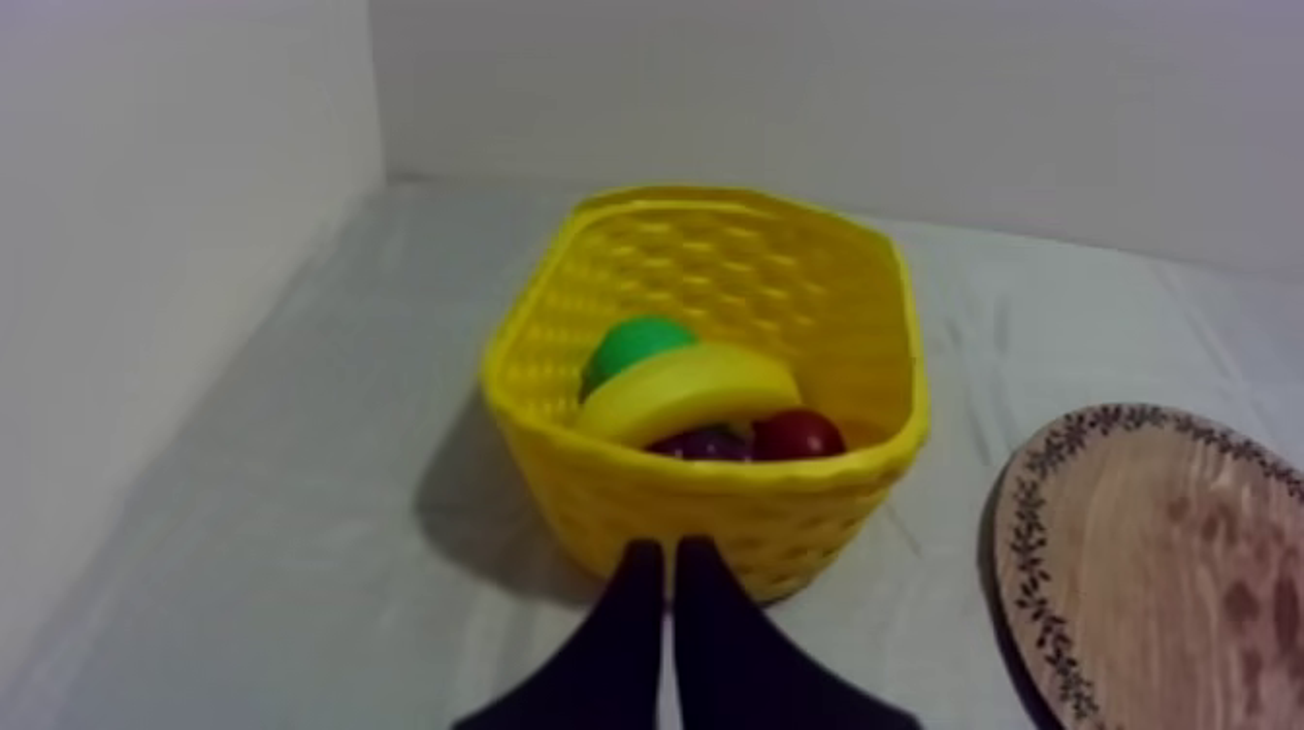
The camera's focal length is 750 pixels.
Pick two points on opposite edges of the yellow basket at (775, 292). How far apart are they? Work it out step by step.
Actual size ≈ 17.9 cm
Opposite edges: (485, 354), (928, 422)
Size in the image = √((928 - 485)² + (422 - 354)²) = 448 px
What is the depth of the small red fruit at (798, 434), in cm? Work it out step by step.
Actual size ≈ 4.1 cm
Opposite edges: (753, 437), (838, 432)
Size in the image = √((838 - 753)² + (437 - 432)²) = 85 px
Distance = focal length · actual size / size in the image = 750 · 4.1 / 85 = 36.2 cm
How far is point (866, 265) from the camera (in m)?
0.40
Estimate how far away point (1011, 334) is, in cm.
49.6
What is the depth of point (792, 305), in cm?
44.2
